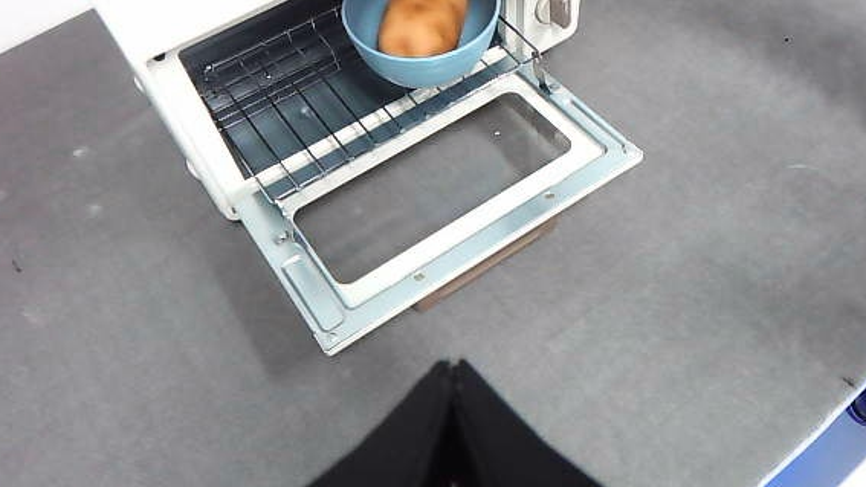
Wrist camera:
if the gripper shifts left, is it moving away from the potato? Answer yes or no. no
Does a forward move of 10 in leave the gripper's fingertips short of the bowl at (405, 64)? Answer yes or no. yes
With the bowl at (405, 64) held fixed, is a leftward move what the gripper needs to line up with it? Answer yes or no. yes
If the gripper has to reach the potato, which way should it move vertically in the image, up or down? up
